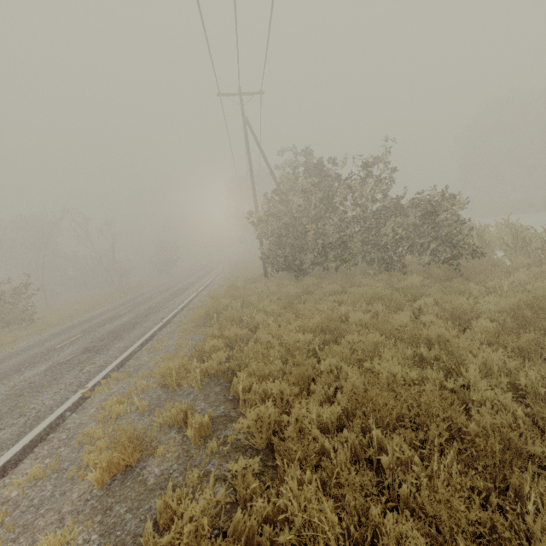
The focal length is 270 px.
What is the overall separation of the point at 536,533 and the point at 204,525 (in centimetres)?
248

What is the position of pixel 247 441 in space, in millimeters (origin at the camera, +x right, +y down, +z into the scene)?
(-333, 2230, 3613)

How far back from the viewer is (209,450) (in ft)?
12.4

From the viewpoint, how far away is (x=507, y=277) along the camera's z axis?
809cm

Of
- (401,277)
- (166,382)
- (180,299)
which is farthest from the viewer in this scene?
(180,299)

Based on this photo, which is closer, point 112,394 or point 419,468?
point 419,468

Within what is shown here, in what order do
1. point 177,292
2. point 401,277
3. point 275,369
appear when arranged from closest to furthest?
point 275,369
point 401,277
point 177,292

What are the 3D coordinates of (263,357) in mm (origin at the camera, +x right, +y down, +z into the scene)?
(-212, 1813, 5891)

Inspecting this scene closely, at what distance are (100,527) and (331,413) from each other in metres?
2.94

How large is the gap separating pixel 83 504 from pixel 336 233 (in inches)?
428

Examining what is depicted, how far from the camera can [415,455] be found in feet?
9.88

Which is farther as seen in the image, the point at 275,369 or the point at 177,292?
the point at 177,292

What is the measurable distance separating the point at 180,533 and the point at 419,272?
34.4ft

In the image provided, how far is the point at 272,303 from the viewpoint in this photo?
10867 mm

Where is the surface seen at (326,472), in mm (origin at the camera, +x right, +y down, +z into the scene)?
(582, 2175, 2980)

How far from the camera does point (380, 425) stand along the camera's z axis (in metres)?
3.55

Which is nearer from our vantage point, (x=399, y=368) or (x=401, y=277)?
(x=399, y=368)

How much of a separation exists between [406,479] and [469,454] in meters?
0.83

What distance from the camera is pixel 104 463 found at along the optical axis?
3.60m

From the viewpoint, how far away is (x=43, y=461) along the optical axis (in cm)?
426

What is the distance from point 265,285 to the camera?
15195mm

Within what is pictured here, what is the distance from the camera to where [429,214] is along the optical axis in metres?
9.75

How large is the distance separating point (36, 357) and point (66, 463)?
24.7ft
